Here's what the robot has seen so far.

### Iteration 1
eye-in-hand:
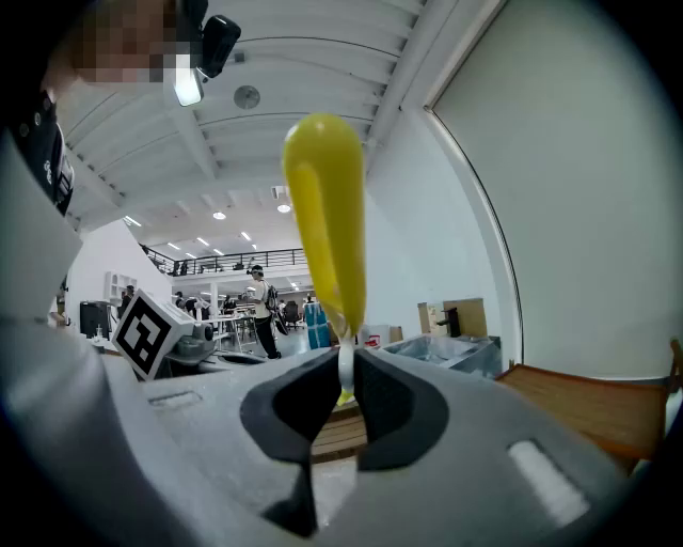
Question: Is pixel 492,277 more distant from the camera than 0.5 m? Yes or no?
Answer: yes

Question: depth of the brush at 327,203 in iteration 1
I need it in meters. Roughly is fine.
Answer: 0.08 m


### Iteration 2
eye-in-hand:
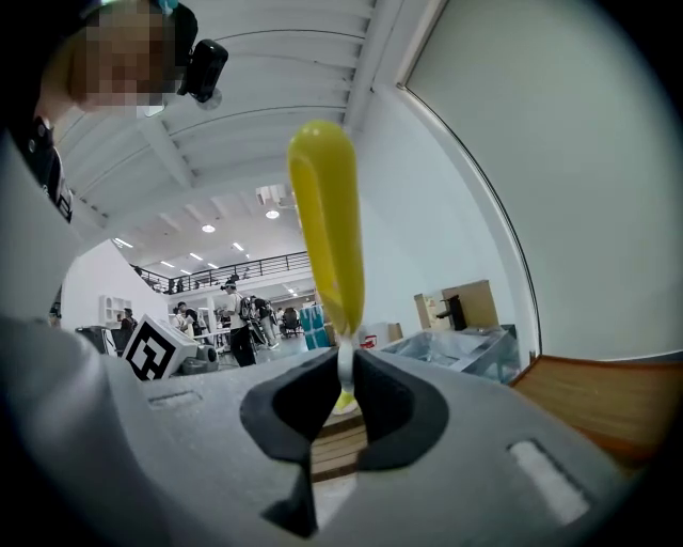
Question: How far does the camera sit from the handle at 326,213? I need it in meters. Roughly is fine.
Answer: 0.08 m


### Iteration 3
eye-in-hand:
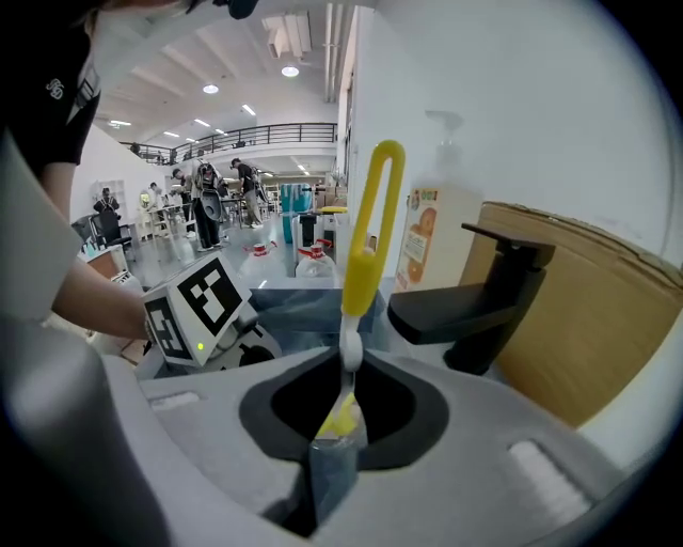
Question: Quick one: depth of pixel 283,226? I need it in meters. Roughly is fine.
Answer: 2.40 m

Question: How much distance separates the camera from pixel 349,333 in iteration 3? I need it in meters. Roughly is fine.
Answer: 0.10 m

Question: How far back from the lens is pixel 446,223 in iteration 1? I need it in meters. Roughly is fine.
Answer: 0.97 m

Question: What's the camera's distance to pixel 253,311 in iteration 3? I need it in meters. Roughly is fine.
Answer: 0.15 m

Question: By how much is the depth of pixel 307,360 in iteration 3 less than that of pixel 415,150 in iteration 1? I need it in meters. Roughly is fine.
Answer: 1.04 m

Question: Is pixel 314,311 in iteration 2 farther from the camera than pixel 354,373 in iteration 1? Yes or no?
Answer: yes

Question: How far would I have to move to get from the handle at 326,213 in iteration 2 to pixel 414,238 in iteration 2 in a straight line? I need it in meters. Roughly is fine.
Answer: 1.17 m

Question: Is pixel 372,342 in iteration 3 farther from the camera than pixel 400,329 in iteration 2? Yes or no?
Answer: no

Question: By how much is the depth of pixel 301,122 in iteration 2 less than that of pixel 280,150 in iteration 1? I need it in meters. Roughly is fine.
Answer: 0.32 m

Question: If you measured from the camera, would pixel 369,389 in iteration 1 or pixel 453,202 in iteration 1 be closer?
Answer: pixel 369,389 in iteration 1

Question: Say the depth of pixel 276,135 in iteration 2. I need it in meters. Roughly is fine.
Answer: 1.44 m

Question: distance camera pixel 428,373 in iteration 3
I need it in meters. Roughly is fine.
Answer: 0.07 m

